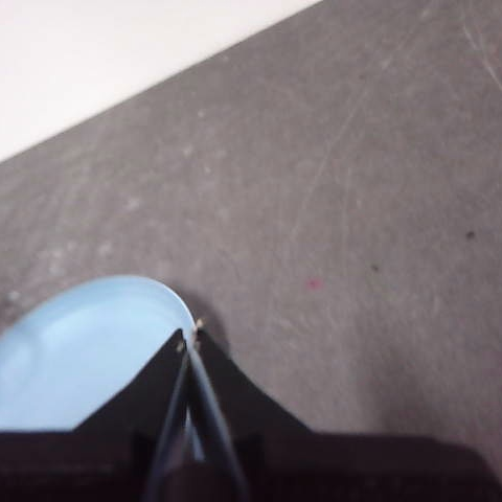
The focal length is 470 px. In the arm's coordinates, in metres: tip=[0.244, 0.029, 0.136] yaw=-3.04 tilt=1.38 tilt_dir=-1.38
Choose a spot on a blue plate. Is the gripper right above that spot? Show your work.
Blue plate: pixel (71, 361)
Spot straight below the gripper: below the picture
Offset right in the picture ≈ -0.144 m
Offset up in the picture ≈ 0.143 m
Picture right, in the arm's axes = (cos(yaw), sin(yaw)) = (cos(-3.04), sin(-3.04)) = (-0.995, -0.101)
Picture up, in the arm's axes = (-sin(yaw), cos(yaw)) = (0.101, -0.995)
Move = offset right × picture right + offset up × picture up = -0.144 × (-0.995, -0.101) + 0.143 × (0.101, -0.995) = (0.158, -0.128) m
New position = tip + move = (0.244, 0.029) + (0.158, -0.128) = (0.402, -0.099) m
Distance to move = √(0.158² + (-0.128)²) = 0.203 m
Lined up (within 0.02 m)? 0.203 ≥ 0.02, so no
